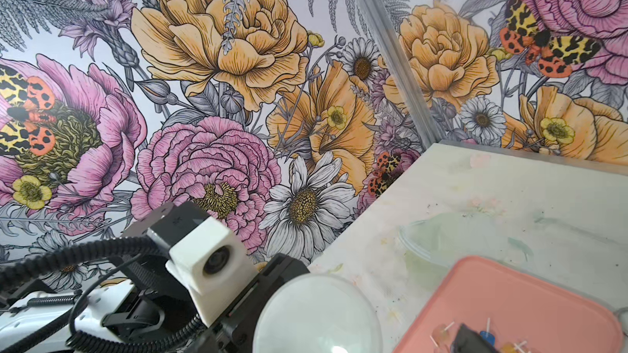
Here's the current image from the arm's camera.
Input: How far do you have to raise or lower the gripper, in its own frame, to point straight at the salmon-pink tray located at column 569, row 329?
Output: Down 21.0 cm.
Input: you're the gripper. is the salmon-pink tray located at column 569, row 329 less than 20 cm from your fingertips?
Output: No.
